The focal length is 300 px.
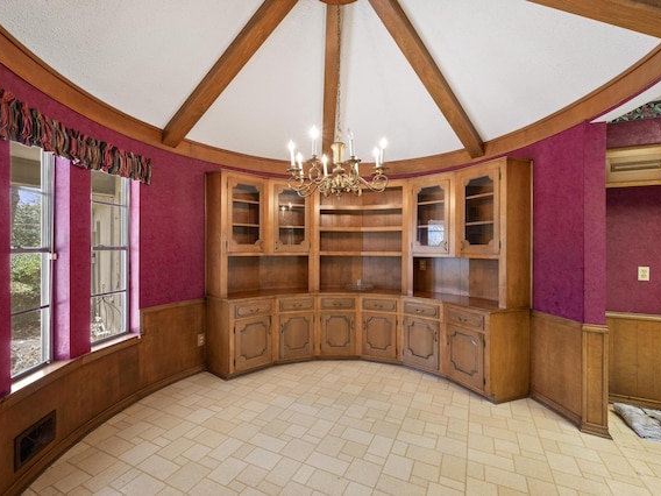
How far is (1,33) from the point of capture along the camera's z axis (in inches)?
67.4

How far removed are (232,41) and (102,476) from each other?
10.4ft

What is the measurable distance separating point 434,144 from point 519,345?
7.76 ft

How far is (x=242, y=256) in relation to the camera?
3.89 meters

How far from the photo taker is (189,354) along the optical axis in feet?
11.3

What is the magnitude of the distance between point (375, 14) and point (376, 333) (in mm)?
3246

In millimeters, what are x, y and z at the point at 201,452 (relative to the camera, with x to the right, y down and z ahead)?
(-921, 1471, 2178)

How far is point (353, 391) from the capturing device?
3.04 metres

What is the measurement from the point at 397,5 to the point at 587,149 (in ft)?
6.16

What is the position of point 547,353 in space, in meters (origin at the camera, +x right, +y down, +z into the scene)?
(2.02, 0.98, 2.70)

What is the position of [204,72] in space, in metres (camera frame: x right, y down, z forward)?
(-1.07, -1.49, 2.57)

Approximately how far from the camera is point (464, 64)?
2487 millimetres

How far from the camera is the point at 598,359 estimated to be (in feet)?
7.59

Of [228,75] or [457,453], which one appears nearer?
[457,453]

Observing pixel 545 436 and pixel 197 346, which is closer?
pixel 545 436

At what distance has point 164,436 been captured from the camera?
2.37 meters

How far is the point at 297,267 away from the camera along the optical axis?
426cm

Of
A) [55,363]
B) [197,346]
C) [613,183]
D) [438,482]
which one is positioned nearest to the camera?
[438,482]

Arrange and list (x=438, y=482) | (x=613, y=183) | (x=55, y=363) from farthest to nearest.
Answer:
(x=613, y=183), (x=55, y=363), (x=438, y=482)

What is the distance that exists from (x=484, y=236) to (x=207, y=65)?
305 cm

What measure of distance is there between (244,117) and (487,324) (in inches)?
128

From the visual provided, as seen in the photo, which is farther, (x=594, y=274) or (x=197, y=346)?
(x=197, y=346)

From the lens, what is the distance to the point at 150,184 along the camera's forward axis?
302 centimetres
